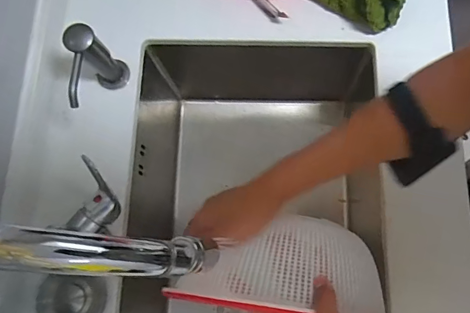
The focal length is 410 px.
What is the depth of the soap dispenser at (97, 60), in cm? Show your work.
Edges: (76, 23), (76, 108)
Real size ≈ 11.3 cm
Size in the image = 108 − 23 = 85 px
Distance = focal length × real size ÷ size in the image = 410 × 11.3 ÷ 85 = 54.5 cm
